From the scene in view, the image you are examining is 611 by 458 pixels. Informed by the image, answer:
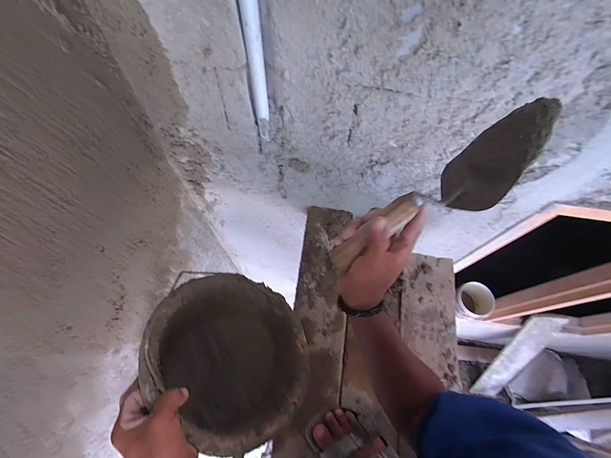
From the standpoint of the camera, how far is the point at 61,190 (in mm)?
404

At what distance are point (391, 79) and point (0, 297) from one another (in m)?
0.547

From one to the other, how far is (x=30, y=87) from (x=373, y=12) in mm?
395

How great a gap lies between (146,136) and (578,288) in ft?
5.126

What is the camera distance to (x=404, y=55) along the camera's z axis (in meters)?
0.395

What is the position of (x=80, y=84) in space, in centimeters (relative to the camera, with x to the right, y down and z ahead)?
(-29.9, -19.3, 40.9)

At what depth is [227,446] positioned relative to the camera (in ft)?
1.247

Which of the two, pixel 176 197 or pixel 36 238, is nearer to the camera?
pixel 36 238

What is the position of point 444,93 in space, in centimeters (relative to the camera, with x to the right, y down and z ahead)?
(19.8, -19.2, 43.6)

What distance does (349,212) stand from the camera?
761 mm

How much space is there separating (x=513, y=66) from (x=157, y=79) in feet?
1.663

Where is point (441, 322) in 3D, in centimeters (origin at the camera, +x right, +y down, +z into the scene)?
(29.3, 20.2, 66.4)

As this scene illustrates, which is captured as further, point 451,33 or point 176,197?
point 176,197

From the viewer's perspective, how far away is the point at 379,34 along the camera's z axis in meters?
0.373

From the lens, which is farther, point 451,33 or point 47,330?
point 47,330

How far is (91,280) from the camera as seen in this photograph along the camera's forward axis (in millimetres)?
485

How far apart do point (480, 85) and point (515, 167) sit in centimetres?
17.6

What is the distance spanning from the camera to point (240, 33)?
15.90 inches

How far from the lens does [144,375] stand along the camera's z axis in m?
0.378

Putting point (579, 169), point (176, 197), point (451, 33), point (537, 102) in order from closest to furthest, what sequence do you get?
1. point (537, 102)
2. point (451, 33)
3. point (579, 169)
4. point (176, 197)

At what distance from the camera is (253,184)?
0.719 meters

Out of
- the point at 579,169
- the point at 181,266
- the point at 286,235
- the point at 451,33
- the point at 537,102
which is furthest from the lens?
the point at 286,235

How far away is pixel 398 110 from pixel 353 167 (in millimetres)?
171
